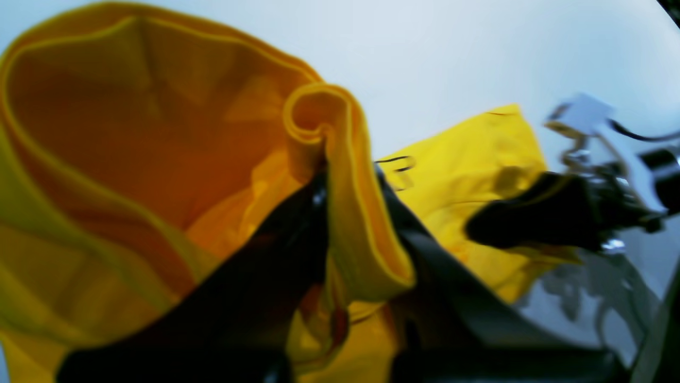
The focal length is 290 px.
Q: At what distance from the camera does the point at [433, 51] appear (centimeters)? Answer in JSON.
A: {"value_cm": 36.0}
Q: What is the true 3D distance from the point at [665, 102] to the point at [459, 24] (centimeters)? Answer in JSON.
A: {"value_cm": 38.3}
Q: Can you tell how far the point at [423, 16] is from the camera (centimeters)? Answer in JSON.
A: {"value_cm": 38.7}
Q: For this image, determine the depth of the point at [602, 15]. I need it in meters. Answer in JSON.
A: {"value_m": 0.539}
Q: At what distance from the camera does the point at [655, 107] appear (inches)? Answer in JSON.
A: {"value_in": 17.8}
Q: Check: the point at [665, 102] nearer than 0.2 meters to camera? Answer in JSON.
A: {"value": false}
